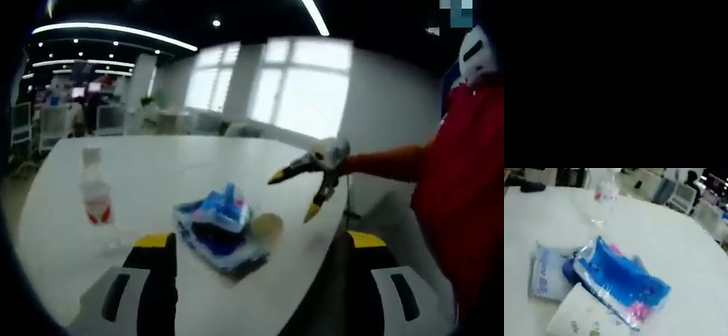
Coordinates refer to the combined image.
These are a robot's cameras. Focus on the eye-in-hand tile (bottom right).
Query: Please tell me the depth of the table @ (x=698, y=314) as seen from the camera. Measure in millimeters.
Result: roughly 296 millimeters
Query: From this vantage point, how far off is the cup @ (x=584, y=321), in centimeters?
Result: roughly 13.5 centimeters
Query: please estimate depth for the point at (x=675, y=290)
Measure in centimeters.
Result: roughly 32.5 centimeters
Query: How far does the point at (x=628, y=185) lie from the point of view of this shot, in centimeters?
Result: roughly 460.1 centimeters
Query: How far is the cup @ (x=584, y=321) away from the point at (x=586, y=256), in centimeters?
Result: roughly 10.2 centimeters
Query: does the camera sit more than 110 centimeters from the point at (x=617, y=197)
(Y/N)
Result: N
